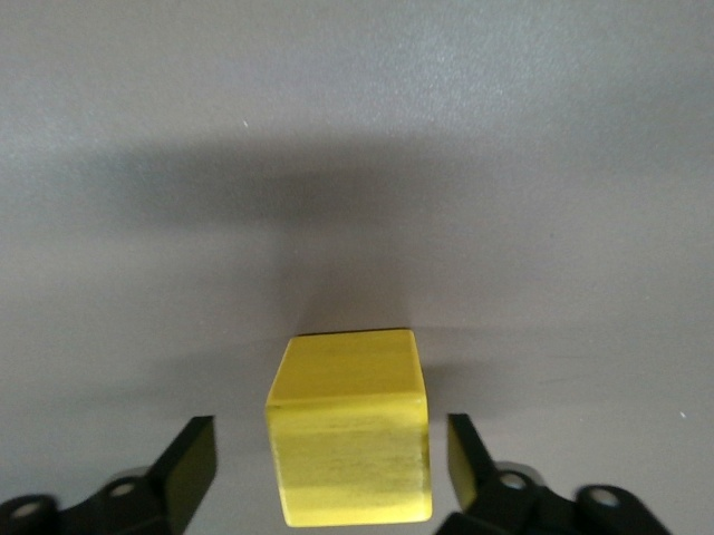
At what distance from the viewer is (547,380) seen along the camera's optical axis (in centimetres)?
18.0

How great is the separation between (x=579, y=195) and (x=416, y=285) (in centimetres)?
6.8

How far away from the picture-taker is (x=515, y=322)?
0.566 ft

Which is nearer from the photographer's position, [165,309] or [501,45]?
[501,45]

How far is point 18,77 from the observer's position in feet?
0.495

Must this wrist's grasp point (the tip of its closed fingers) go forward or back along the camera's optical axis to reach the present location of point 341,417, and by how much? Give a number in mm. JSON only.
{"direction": "back", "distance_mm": 33}

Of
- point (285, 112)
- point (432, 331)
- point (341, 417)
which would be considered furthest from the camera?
point (432, 331)

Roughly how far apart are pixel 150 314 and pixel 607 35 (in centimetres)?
19.7

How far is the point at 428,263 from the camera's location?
166 millimetres

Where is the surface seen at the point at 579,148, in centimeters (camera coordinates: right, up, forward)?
(7.8, 4.3, 15.2)

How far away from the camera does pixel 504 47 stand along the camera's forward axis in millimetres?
143

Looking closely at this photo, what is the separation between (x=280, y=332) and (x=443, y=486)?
105mm

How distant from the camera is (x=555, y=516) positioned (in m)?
0.100

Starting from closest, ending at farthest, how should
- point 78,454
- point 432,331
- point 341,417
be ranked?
point 341,417 → point 432,331 → point 78,454

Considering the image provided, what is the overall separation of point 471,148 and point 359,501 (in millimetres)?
126

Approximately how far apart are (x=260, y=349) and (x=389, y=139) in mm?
99

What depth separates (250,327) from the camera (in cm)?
17.7

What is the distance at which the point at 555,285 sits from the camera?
16.7 cm

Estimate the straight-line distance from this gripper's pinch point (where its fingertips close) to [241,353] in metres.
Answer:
0.049

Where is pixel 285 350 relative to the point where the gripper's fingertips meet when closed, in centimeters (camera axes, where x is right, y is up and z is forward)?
(-2.0, 2.6, 1.6)

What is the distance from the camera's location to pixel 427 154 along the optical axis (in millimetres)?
154

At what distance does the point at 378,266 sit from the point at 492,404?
0.078 metres

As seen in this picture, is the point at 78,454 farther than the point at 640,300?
Yes

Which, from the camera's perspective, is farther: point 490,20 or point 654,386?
point 654,386

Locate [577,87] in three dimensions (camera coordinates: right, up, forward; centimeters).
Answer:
(7.4, 6.2, 14.6)

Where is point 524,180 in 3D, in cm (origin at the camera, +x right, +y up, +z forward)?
(6.0, 3.2, 15.6)

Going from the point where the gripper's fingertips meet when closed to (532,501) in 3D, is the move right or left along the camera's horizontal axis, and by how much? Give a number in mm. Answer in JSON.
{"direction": "right", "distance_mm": 51}
